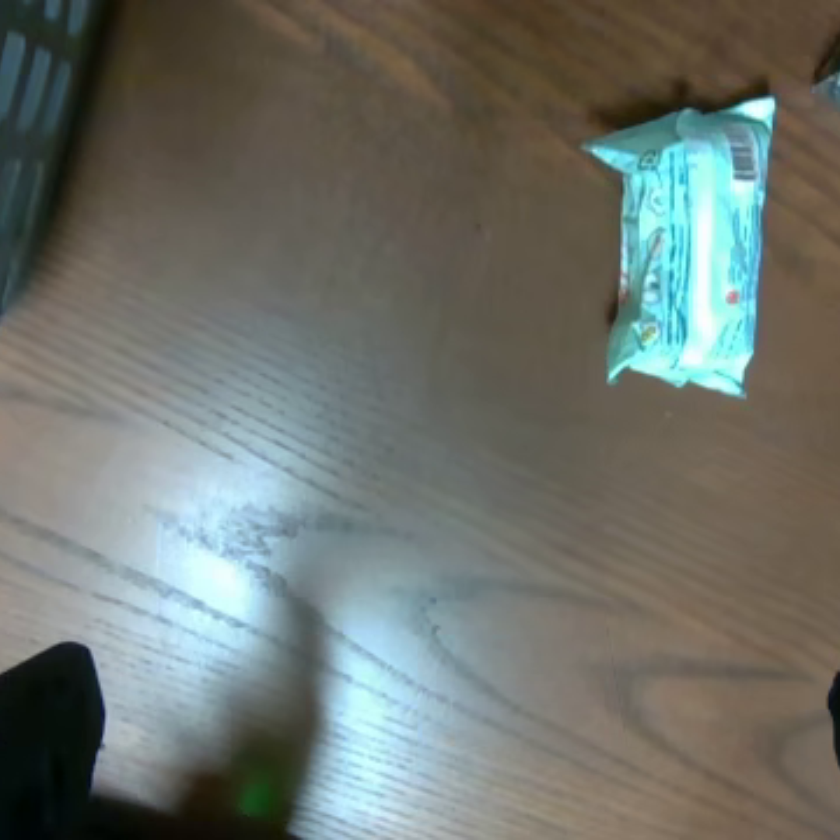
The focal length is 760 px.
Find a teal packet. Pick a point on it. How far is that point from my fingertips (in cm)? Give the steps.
Where the fingertips would meet: pixel (454, 690), depth ~ 9.5 cm
Teal packet: pixel (691, 159), depth ~ 29.9 cm
Forward = object depth - fingertip depth = 29.9 - 9.5 = 20.4 cm
Right of the fingertips ~ 9.2 cm
Down from the fingertips ~ -13.8 cm
Distance = sqrt(forward**2 + right**2 + down**2) = sqrt(20.4**2 + 9.2**2 + (-13.8)**2) = 26.3 cm
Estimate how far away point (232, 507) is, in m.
0.353
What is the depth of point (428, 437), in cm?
35.3
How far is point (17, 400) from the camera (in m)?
0.334
